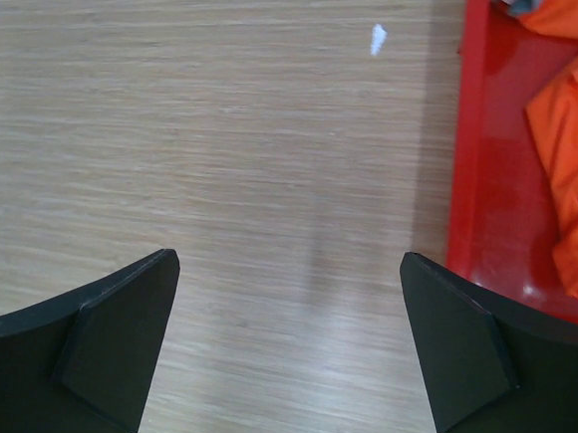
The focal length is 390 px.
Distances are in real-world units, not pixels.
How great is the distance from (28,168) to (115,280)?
386 mm

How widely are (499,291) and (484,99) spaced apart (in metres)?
0.15

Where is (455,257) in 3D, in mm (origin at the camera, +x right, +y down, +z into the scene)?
(104, 25, 241)

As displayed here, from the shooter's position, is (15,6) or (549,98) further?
(15,6)

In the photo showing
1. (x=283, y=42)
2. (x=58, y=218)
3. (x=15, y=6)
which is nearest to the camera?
(x=283, y=42)

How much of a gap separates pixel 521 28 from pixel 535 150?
0.336 feet

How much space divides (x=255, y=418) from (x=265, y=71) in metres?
0.31

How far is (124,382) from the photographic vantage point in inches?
4.16

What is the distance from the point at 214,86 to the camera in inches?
14.72

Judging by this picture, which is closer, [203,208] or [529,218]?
[529,218]

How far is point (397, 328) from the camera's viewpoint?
30.9 cm

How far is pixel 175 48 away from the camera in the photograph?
38.9cm

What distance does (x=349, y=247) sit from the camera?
1.069 ft

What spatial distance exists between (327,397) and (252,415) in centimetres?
6.6

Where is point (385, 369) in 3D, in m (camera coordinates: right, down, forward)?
(0.076, 0.122, 0.308)

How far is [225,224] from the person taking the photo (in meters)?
0.35

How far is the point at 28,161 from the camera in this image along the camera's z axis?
0.41m

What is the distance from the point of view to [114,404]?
10.0 cm

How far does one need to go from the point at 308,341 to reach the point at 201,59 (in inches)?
11.16

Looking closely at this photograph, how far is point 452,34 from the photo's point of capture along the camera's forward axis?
0.33 metres

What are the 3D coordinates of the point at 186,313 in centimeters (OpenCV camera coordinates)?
(-9.2, 8.7, 35.2)

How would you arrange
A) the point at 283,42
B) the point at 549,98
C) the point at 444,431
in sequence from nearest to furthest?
the point at 444,431, the point at 549,98, the point at 283,42

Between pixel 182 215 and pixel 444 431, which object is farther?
pixel 182 215
